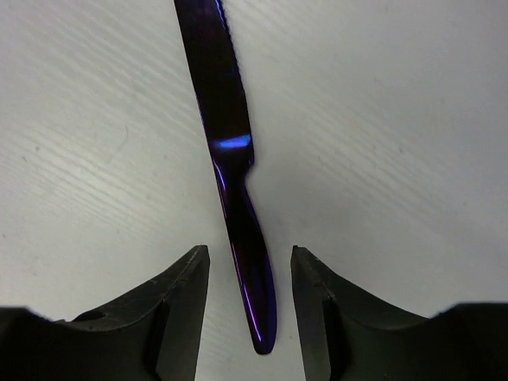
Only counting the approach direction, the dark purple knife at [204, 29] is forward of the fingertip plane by 6 centimetres.
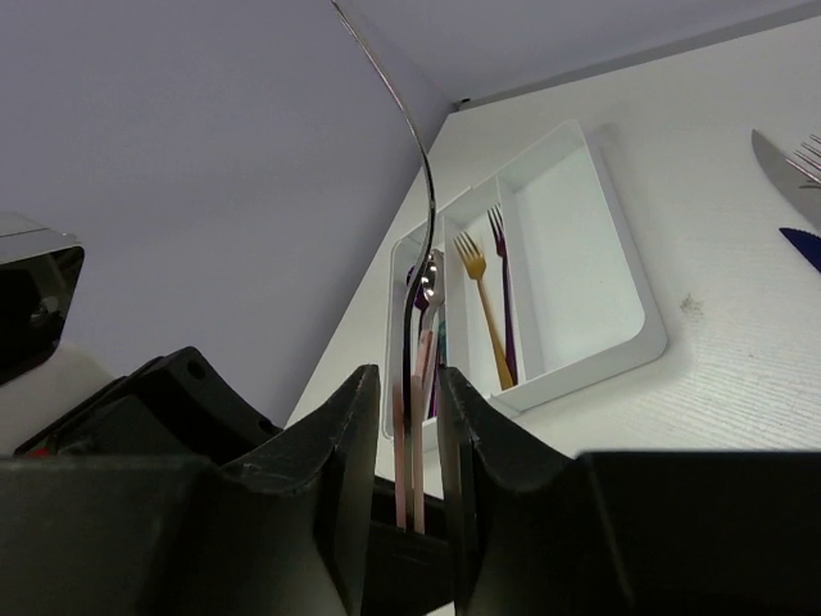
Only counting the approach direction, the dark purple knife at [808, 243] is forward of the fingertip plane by 16 centimetres.
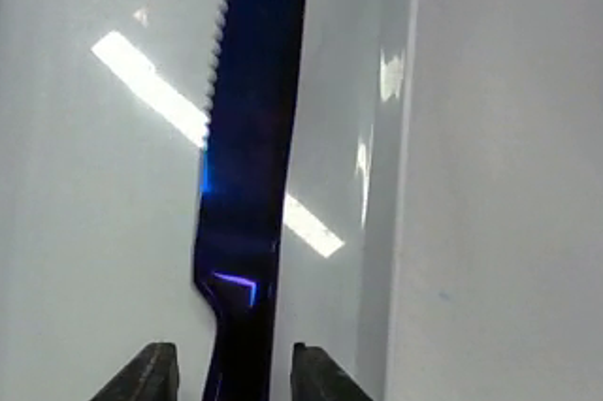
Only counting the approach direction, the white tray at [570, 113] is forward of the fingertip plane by 7 centimetres.
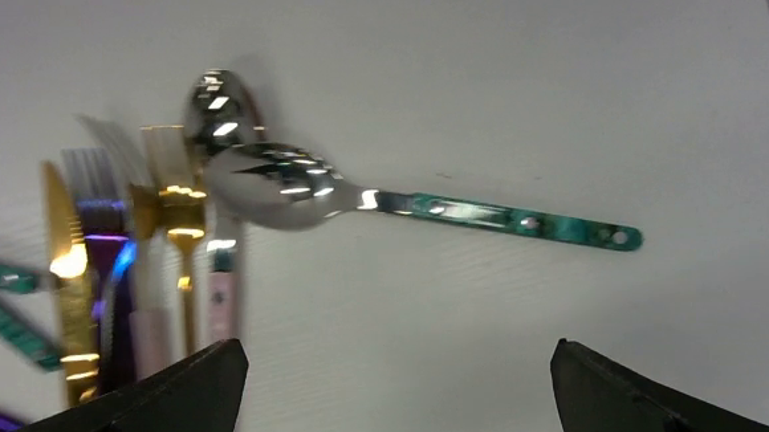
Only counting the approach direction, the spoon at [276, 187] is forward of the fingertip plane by 11 centimetres.
